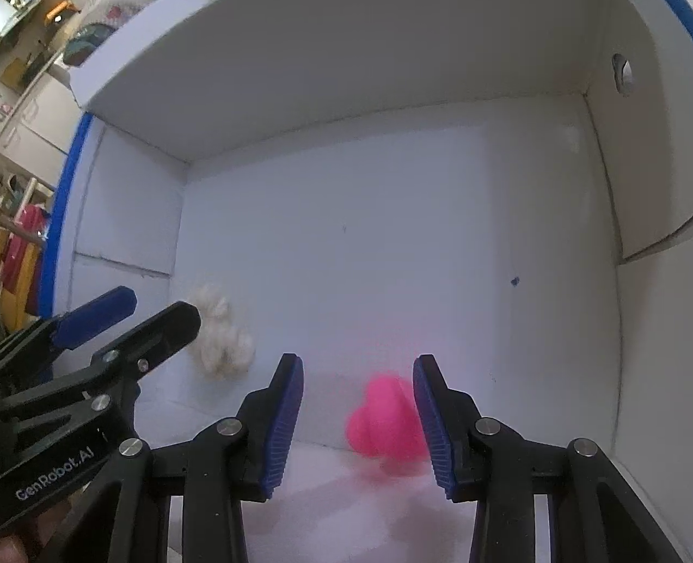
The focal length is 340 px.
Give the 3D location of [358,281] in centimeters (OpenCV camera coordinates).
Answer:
(0.7, 0.0, 19.0)

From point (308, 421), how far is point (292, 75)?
207mm

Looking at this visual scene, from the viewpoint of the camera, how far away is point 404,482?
0.520ft

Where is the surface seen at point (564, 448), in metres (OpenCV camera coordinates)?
(0.056, 0.044, 0.065)

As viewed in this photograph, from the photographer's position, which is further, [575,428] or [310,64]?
[310,64]

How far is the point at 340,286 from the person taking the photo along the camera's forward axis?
0.19 m

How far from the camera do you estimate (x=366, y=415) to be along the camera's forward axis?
0.15m

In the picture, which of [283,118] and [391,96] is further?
[283,118]

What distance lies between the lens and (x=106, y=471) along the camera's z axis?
54 millimetres

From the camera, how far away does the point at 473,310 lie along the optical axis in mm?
162

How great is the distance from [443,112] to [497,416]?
17.8 centimetres

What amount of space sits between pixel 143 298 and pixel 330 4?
0.794 ft

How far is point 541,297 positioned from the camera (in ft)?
0.49

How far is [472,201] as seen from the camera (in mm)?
170

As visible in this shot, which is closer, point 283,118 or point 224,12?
point 224,12

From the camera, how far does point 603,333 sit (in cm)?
13.2

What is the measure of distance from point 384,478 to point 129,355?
0.14 m

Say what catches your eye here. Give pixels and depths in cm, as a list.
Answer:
- pink soft toy (389, 424): 14.4 cm
